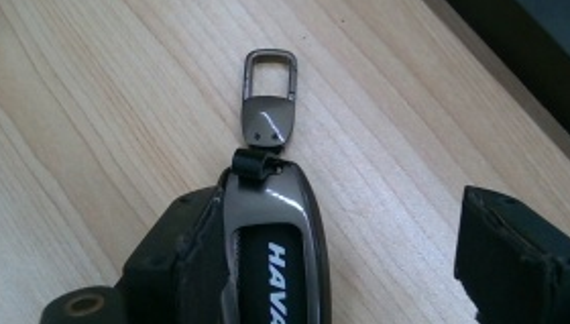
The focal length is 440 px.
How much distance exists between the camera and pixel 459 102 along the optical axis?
183 millimetres

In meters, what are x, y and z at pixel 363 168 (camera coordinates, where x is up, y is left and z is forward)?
(-0.003, -0.031, 0.177)

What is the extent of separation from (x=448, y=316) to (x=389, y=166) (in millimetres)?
62

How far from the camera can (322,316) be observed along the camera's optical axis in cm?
14.7

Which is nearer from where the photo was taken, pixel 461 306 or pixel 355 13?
pixel 461 306

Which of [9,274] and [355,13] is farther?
[355,13]

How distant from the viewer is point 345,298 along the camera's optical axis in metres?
0.164

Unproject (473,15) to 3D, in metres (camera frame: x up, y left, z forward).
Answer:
(0.061, -0.079, 0.186)

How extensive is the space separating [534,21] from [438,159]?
61mm

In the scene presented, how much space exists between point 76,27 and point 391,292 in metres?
0.169

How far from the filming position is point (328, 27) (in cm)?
19.2

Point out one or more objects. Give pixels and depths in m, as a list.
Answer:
- dark metallic car key fob (275, 306): 0.147 m

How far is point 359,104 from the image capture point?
7.21 inches

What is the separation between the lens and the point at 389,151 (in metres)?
0.178

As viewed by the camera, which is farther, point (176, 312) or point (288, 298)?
point (288, 298)

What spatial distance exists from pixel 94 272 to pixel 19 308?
30mm

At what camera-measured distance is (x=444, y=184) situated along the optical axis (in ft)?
0.572

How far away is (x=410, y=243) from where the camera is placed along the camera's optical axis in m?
0.169
